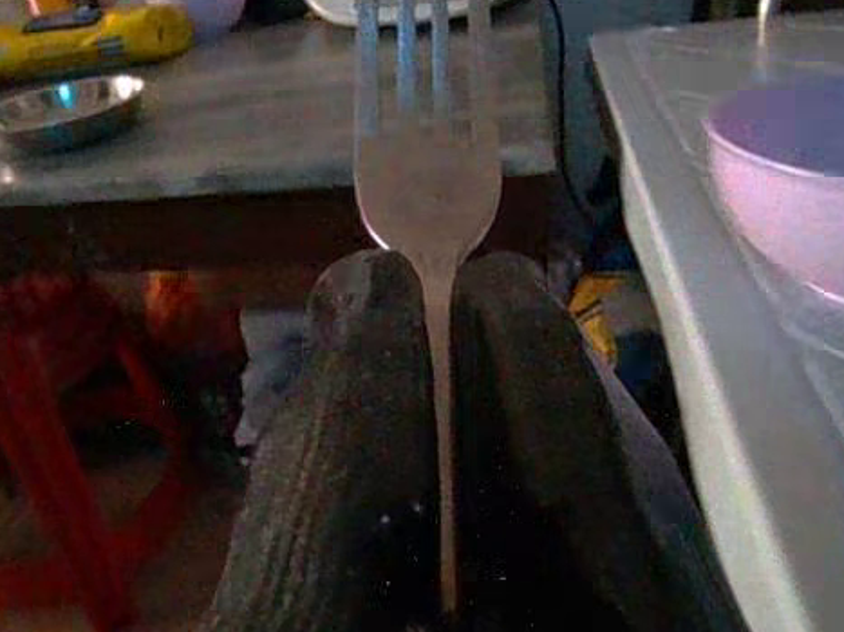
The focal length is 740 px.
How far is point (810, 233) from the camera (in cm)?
23.3
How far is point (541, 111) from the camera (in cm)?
51.6
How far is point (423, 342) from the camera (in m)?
0.075
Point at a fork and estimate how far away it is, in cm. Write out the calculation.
Pixel: (427, 168)
Edge pixels: (367, 227), (488, 227)
Apparent span = 488 − 367 = 121 px
Actual span ≈ 1.9 cm
Distance from the camera = focal length × actual span ÷ apparent span = 740 × 1.9 ÷ 121 = 11.6 cm
